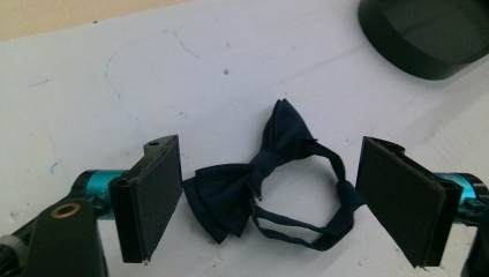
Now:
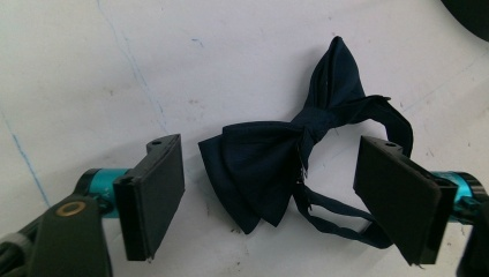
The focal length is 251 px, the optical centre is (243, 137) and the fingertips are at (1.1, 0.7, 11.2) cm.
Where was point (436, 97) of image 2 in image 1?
[379, 130]
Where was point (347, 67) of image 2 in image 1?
[289, 119]
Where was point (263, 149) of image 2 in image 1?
[225, 183]
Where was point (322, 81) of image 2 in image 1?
[269, 131]
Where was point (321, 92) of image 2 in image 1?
[268, 140]
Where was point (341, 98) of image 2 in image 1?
[285, 142]
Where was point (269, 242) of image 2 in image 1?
[237, 251]
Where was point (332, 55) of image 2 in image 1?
[275, 114]
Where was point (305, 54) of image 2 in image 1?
[262, 112]
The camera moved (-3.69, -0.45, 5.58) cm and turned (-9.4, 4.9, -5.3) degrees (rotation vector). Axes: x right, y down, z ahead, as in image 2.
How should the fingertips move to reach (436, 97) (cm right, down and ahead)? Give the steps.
In image 1: (379, 130)
Lens distortion: small
Corrected for the turn = (379, 130) rotated by (9.4, -4.9, 5.3) degrees = (356, 101)
Disparity in x = 356 − 436 = -80 px
Pixels from centre = 356 − 243 = 113 px
Depth = (focal length × move right − pixels from centre × move ahead) ÷ disparity = (251 × (-3.69) − 113 × 5.58) ÷ (-80) = (-926.19 − 630.54) ÷ (-80) = -1556.73 ÷ (-80) = 19.5 cm
Right of the camera ≈ 15.2 cm
Down from the camera ≈ -3.2 cm
From the fingertips = (right, down, depth) − fingertips = (15.2, -3.2, 19.5) − (1.1, 0.7, 11.2) = (14.1, -3.9, 8.3) cm
Is that point where the fingertips would close? no
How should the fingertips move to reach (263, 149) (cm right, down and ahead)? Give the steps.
In image 1: (225, 183)
Lens distortion: small
Corrected for the turn = (225, 183) rotated by (9.4, -4.9, 5.3) degrees = (201, 139)
Disparity in x = 201 − 263 = -62 px
Pixels from centre = 201 − 243 = -42 px
Depth = (focal length × move right − pixels from centre × move ahead) ÷ disparity = (251 × (-3.69) − (-42) × 5.58) ÷ (-62) = (-926.19 − (-234.36)) ÷ (-62) = -691.83 ÷ (-62) = 11.2 cm
Right of the camera = (x − centre x) × depth ÷ focal length = (263 − 243) × 11.2 ÷ 251 = 0.9 cm
Down from the camera = (y − centre y) × depth ÷ focal length = (149 − 137) × 11.2 ÷ 251 = 0.5 cm
From the fingertips = (right, down, depth) − fingertips = (0.9, 0.5, 11.2) − (1.1, 0.7, 11.2) = (-0.2, -0.2, 0.0) cm
Is that point where the fingertips would close? yes
